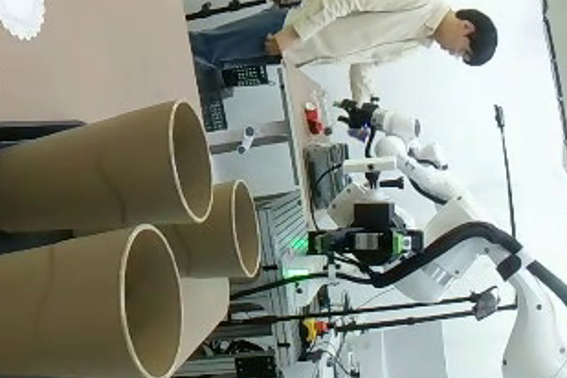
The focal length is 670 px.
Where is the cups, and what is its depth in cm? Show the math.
Location: (54, 311)
Edges: (44, 246), (44, 377)
Apparent size = 377 − 246 = 131 px
True size ≈ 7.1 cm
Distance from the camera = focal length × true size ÷ apparent size = 670 × 7.1 ÷ 131 = 36.3 cm
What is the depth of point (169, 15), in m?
0.986
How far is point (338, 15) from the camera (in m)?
2.217
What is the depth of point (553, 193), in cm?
323.6
